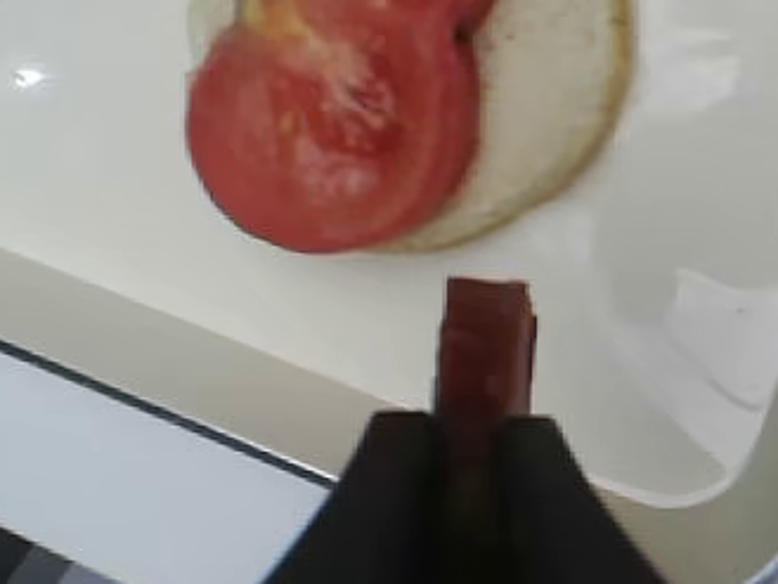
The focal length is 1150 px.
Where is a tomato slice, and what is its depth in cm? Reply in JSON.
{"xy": [327, 143], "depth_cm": 21.3}
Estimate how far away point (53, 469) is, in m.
0.274
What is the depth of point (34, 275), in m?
0.260
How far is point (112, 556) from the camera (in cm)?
27.3
